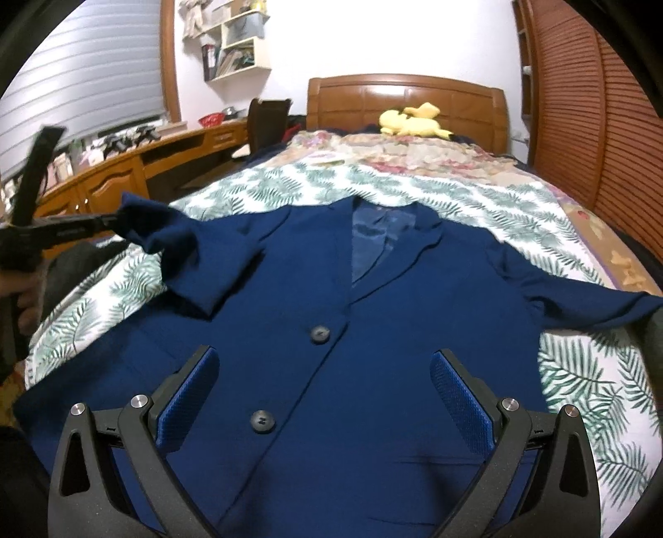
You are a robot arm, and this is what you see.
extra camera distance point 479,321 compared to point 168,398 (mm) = 156
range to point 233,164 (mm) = 1485
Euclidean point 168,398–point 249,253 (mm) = 278
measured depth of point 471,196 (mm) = 577
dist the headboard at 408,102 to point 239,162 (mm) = 1211
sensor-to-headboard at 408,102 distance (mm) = 1375
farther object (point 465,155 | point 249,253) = point 465,155
